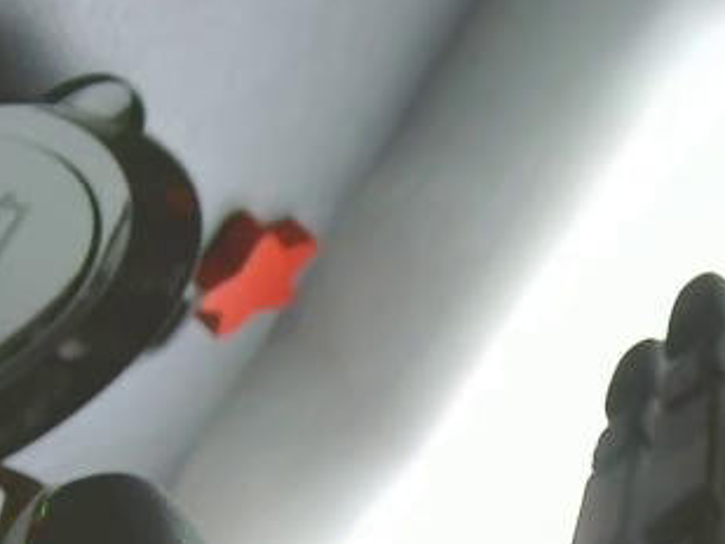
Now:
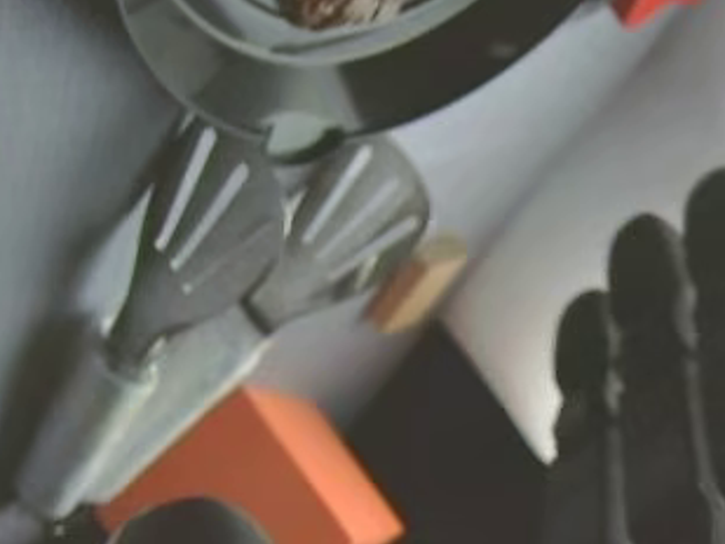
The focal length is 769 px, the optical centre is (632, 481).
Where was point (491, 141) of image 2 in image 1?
[118, 434]
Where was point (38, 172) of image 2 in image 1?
out of view
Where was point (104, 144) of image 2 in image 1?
out of view
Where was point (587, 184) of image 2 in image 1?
[241, 442]
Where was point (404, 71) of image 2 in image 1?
out of view
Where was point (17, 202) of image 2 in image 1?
out of view
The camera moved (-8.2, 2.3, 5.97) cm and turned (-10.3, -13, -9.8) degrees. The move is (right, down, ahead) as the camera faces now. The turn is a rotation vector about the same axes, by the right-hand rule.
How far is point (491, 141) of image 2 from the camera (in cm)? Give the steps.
In image 1: (118, 434)
Lens distortion: small
With the camera's turn undone = (118, 434) rotated by (10.3, 13, 9.8) degrees = (352, 239)
Parallax in x = 352 − 491 = -139 px
Pixels from centre = 352 − 632 = -280 px
Depth = (focal length × move right − pixels from centre × move ahead) / parallax = (769 × (-8.2) − (-280) × 5.97) / (-139) = (-6305.8 − (-1671.6)) / (-139) = -4634.2 / (-139) = 33.3 cm
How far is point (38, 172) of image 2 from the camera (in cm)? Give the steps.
In image 1: out of view, so can't triangulate
Depth by eye ≈ 19.4 cm
